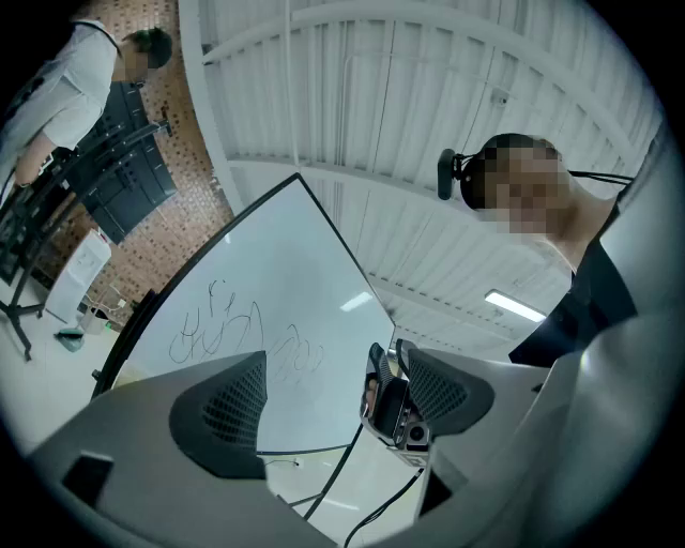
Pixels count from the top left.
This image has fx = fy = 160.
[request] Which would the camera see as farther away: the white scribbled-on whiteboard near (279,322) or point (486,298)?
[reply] Point (486,298) is the farther one.
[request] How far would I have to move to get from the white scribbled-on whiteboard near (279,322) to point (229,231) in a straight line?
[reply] About 300 mm, straight-line.
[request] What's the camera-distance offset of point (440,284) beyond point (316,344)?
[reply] 1772 mm.
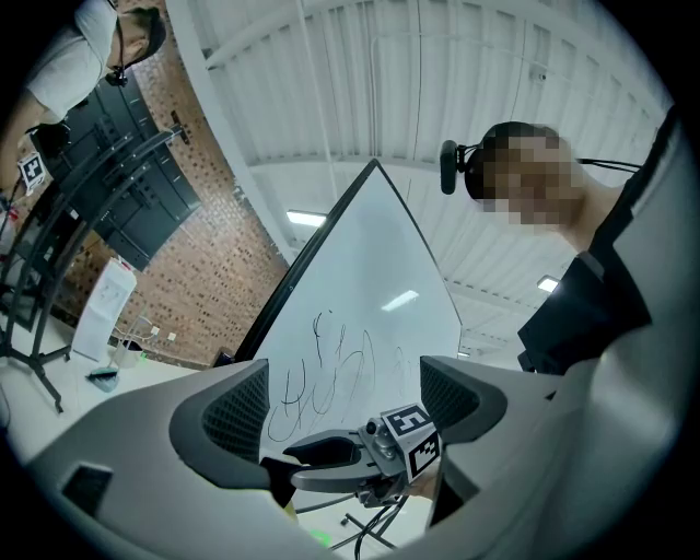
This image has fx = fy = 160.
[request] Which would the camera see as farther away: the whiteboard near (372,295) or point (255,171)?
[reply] Point (255,171) is the farther one.
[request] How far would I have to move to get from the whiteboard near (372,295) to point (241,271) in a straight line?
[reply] About 2627 mm, straight-line.
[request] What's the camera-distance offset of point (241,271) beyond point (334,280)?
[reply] 2044 mm.
